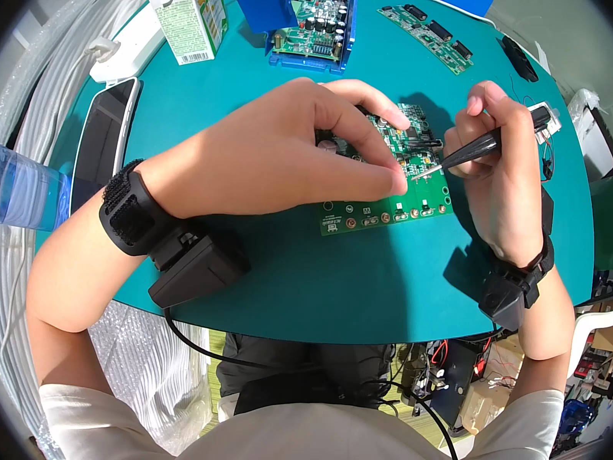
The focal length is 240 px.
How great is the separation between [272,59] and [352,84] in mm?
98

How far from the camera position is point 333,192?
0.106 m

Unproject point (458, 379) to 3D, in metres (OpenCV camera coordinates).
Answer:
(0.588, 0.592, 0.644)

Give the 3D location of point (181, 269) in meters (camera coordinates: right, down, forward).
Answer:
(-0.070, 0.022, 0.118)

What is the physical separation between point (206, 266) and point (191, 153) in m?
0.059

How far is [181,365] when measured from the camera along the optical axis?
2.043ft

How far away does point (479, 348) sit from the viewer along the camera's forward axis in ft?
1.932

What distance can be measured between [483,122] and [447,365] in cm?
101.0

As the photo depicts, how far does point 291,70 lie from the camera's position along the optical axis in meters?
0.185

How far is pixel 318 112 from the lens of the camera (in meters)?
0.109

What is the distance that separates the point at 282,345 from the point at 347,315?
32.6 cm

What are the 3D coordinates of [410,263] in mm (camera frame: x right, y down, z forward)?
(83, 26, 174)

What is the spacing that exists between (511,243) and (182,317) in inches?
9.95

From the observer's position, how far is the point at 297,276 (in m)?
0.165

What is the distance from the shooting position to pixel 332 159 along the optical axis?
10.2 centimetres

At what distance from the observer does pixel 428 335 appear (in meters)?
0.169

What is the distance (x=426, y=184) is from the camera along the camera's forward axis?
0.162m
